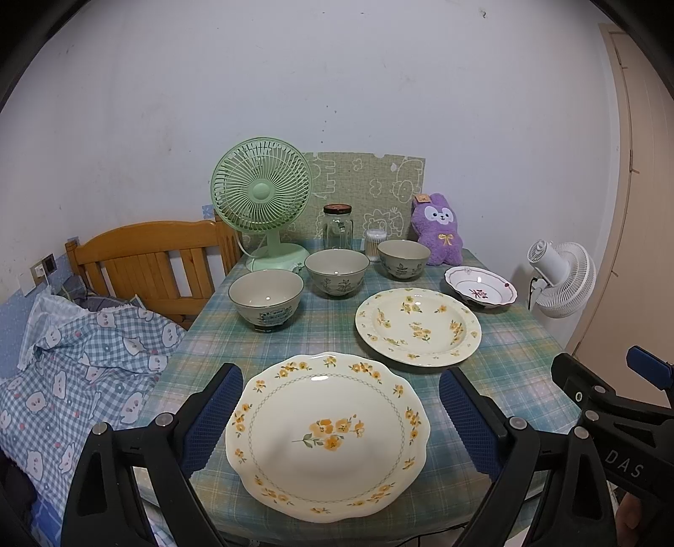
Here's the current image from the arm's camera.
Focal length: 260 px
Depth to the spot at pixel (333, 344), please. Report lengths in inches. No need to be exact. 16 inches from the camera.
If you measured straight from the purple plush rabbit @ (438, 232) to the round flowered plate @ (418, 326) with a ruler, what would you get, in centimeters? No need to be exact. I get 34 centimeters.
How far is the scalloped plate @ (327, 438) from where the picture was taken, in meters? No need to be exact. Its depth is about 0.25 meters.
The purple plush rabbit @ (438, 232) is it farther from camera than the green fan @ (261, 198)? Yes
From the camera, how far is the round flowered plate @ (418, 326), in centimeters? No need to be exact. I'd say 43 centimeters.
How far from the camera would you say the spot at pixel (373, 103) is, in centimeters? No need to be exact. 58 centimeters from the camera.
